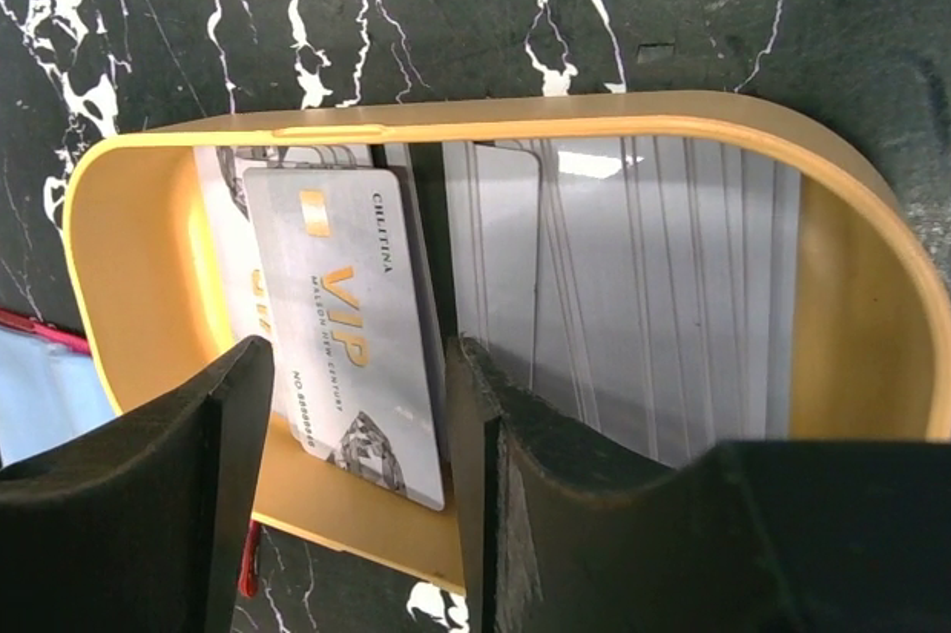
gripper advance to level with the whitish credit card at (327, 212)	2.7cm
the whitish credit card at (327, 212) lateral offset	0.6cm left
